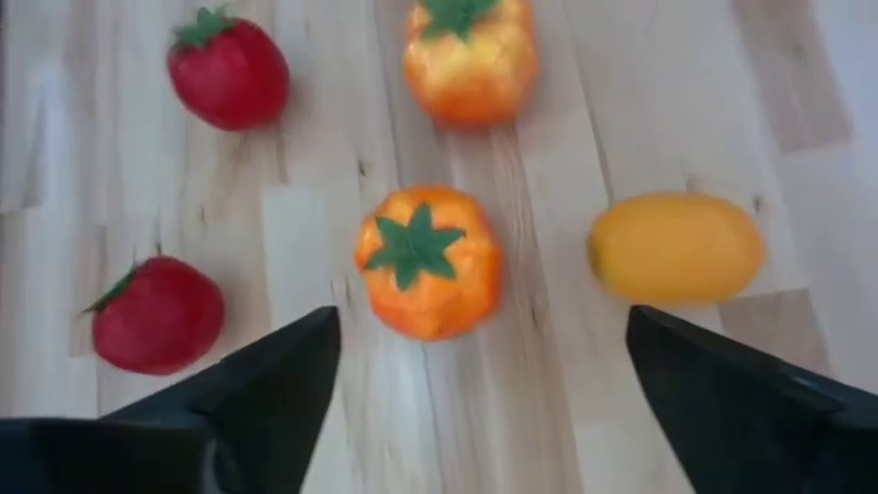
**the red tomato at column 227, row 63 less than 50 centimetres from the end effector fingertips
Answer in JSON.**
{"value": true}

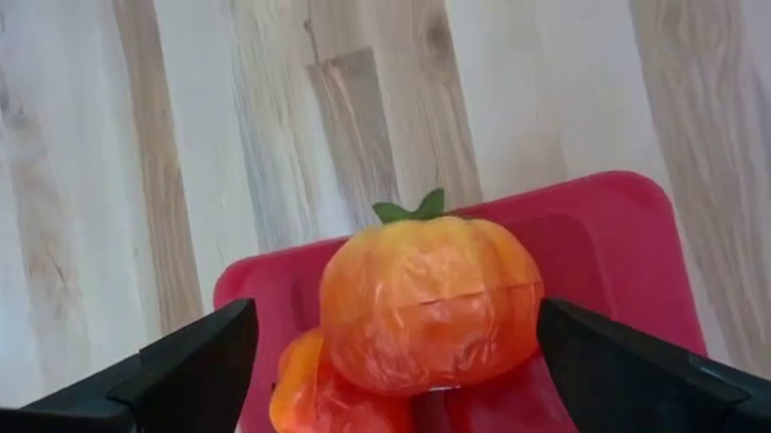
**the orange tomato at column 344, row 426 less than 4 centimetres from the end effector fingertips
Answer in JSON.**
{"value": false}

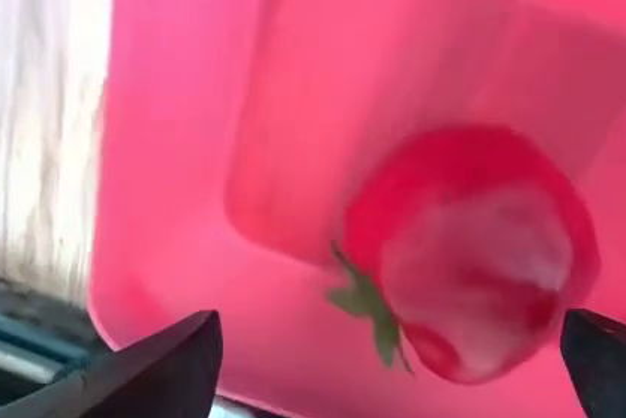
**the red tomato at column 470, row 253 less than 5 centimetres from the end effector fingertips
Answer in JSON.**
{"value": true}

